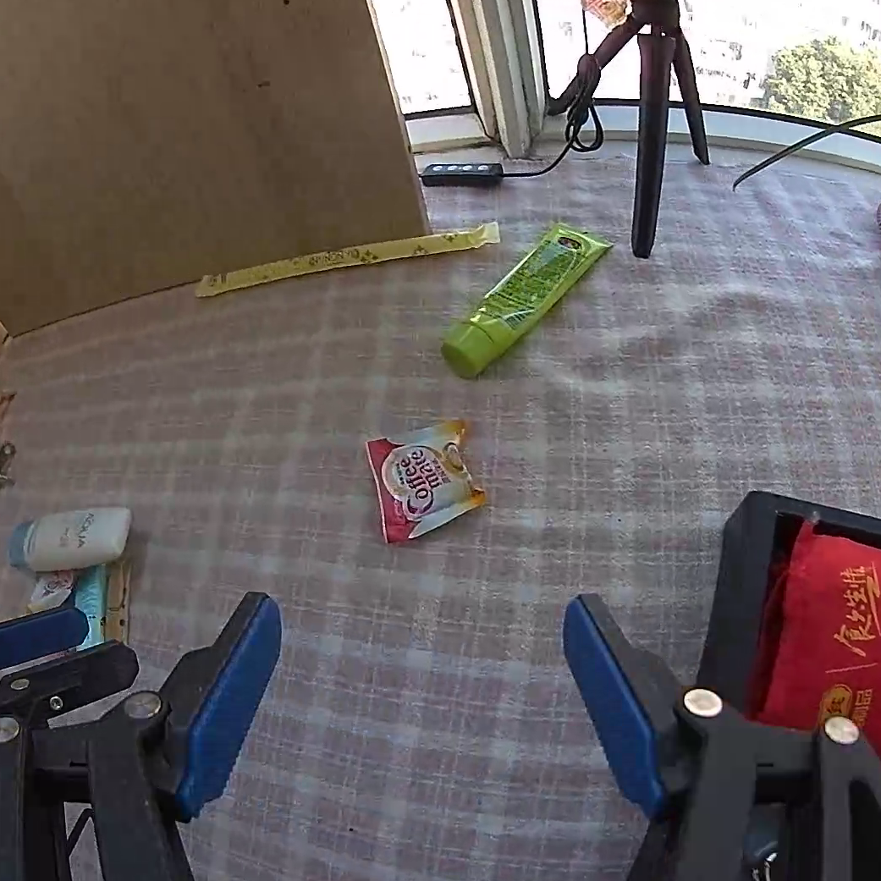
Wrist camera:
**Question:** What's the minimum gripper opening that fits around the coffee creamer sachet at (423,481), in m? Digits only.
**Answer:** 0.052

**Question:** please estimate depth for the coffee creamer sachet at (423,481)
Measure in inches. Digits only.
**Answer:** 11.2

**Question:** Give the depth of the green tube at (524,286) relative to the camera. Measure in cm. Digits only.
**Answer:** 31.5

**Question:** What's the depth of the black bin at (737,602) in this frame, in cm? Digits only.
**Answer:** 18.0

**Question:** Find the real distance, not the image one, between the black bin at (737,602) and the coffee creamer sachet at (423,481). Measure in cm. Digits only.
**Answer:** 17.1

